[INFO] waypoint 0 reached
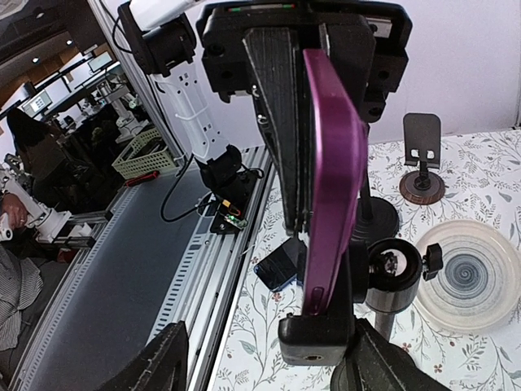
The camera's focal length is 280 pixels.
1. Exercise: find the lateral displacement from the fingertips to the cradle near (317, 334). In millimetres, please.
right: 16 mm
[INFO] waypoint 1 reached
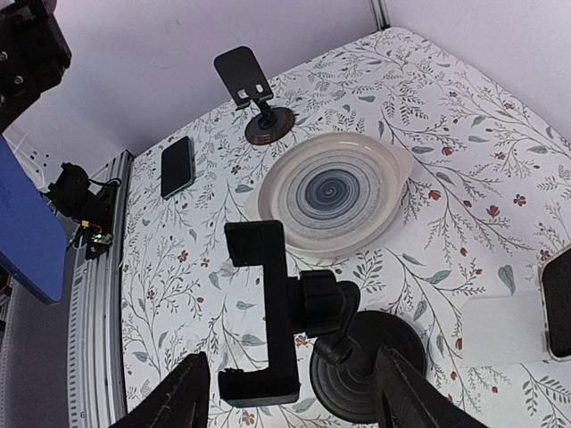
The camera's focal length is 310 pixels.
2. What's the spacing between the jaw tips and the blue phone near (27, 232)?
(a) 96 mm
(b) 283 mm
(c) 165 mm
c
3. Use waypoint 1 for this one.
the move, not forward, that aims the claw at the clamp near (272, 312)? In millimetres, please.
left: 6 mm, up: 16 mm
